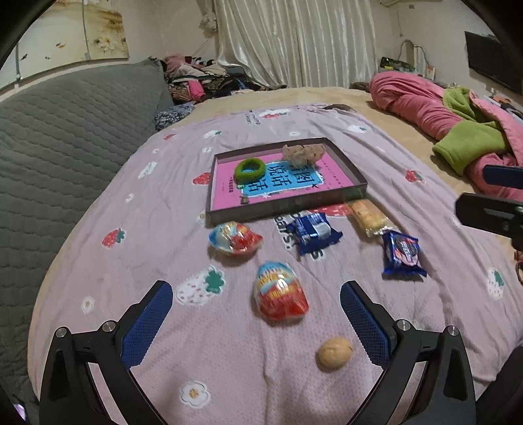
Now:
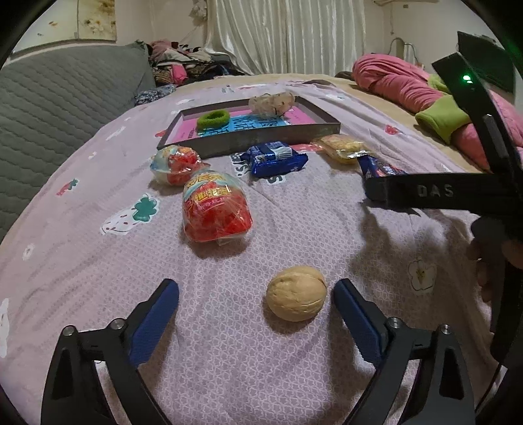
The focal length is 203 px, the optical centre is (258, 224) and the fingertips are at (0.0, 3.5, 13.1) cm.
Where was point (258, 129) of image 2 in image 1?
[297, 194]
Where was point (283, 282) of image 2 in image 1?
[329, 350]
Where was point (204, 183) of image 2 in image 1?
[275, 282]
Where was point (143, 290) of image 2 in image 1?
[233, 352]
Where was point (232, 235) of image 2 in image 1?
[295, 315]
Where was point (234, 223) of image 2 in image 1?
[297, 308]
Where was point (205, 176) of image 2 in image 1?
[273, 274]
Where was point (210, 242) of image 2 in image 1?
[280, 319]
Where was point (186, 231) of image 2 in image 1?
[260, 310]
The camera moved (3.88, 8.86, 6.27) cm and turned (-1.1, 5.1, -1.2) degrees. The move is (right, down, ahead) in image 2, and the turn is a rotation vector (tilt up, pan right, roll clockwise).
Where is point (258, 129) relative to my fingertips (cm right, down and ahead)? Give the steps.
In image 1: (297, 194)
Lens distortion: too large to triangulate
Estimated depth ~ 27.8 cm
Right of the camera ~ 0.0 cm
Down from the camera ~ -14.1 cm
From the fingertips = (right, down, depth) - fingertips = (0.0, -14.1, 27.8) - (0.0, 3.5, 13.1) = (0.0, -17.6, 14.7) cm
Between the fingers? no
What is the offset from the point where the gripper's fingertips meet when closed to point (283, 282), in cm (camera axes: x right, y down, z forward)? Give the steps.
In image 1: (329, 350)
Lens distortion: too large to triangulate
Estimated depth ~ 10.3 cm
Right of the camera ~ 1.3 cm
Down from the camera ~ 3.1 cm
From the fingertips = (right, down, depth) - fingertips = (1.3, 3.1, 10.3) - (0.0, 3.5, 13.1) = (1.3, -0.4, -2.8) cm
Between the fingers? maybe
